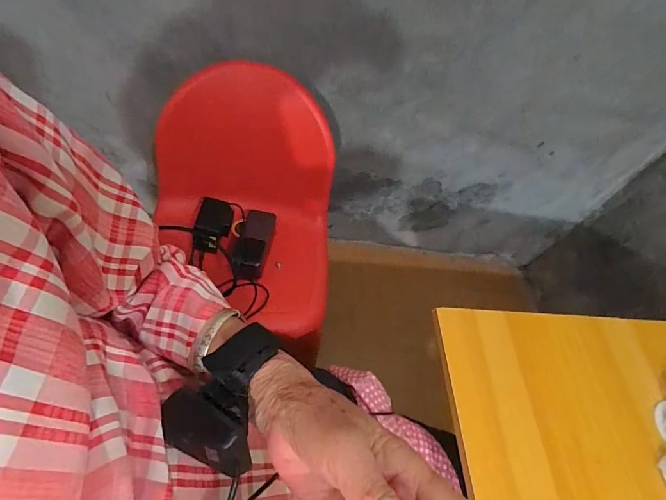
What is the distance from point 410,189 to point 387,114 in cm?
24.6

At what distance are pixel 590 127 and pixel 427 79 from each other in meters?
0.38

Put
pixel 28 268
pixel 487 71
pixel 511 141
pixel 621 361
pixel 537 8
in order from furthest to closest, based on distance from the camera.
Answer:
pixel 511 141 → pixel 487 71 → pixel 537 8 → pixel 621 361 → pixel 28 268

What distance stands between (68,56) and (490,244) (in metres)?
1.12

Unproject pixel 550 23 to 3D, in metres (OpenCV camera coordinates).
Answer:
(0.371, -0.387, 0.653)

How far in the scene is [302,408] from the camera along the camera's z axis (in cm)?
21.1

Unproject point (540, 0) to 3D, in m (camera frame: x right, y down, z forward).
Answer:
(0.338, -0.405, 0.622)

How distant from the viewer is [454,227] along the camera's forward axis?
43.84 inches

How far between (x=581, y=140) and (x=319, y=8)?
0.63 meters

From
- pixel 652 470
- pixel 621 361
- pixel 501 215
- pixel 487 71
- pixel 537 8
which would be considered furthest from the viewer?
pixel 501 215

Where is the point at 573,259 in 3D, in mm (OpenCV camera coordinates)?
(687, 27, 1092)

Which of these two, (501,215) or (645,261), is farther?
(501,215)

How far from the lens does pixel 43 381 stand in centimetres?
15.3

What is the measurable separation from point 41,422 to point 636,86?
3.234ft

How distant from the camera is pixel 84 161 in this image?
9.86 inches

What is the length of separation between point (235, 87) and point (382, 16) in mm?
265

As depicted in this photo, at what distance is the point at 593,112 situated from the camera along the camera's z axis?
78.5 centimetres

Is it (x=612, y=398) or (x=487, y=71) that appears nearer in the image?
(x=612, y=398)

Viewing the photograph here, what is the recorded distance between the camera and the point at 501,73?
28.59 inches

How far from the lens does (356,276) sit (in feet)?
3.80

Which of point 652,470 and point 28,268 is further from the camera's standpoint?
point 652,470

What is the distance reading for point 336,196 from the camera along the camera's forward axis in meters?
1.02

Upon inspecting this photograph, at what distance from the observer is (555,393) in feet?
1.60
